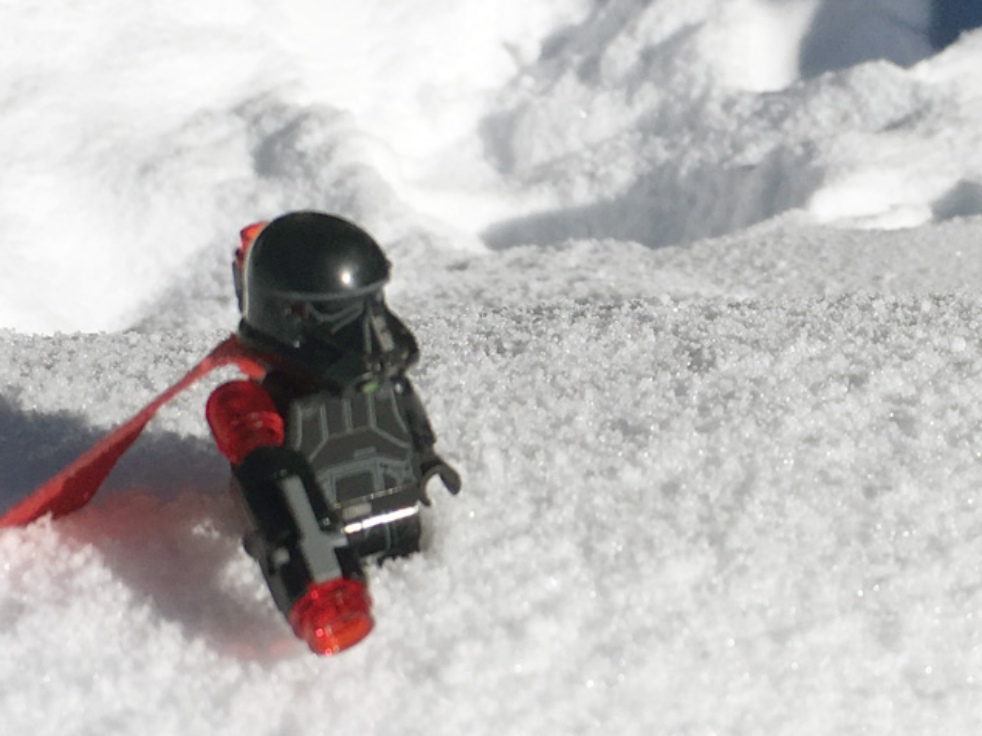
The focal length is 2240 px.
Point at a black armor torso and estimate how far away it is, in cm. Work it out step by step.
Pixel: (364, 462)
Opposite edges: (336, 392), (400, 552)
Size in pixels = sqrt((400 - 336)^2 + (552 - 392)^2) = 172 px
Real size: about 1.4 cm
Distance = focal length * real size / size in pixels = 2240 * 1.4 / 172 = 18.2 cm
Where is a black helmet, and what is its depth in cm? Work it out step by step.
Pixel: (321, 299)
Opposite edges: (259, 233), (394, 374)
Size in pixels = sqrt((394 - 259)^2 + (374 - 233)^2) = 195 px
Real size: about 1.5 cm
Distance = focal length * real size / size in pixels = 2240 * 1.5 / 195 = 17.2 cm
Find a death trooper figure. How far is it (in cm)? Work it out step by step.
Pixel: (299, 426)
Opposite edges: (291, 628), (326, 216)
Size in pixels = sqrt((326 - 291)^2 + (628 - 216)^2) = 413 px
Real size: about 3.2 cm
Distance = focal length * real size / size in pixels = 2240 * 3.2 / 413 = 17.4 cm
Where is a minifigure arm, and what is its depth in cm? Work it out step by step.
Pixel: (426, 442)
Opposite edges: (401, 380), (454, 496)
Size in pixels = sqrt((454 - 401)^2 + (496 - 380)^2) = 128 px
Real size: about 1.0 cm
Distance = focal length * real size / size in pixels = 2240 * 1.0 / 128 = 17.5 cm
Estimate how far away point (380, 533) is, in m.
0.179
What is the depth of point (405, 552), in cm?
18.3
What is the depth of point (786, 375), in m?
0.206
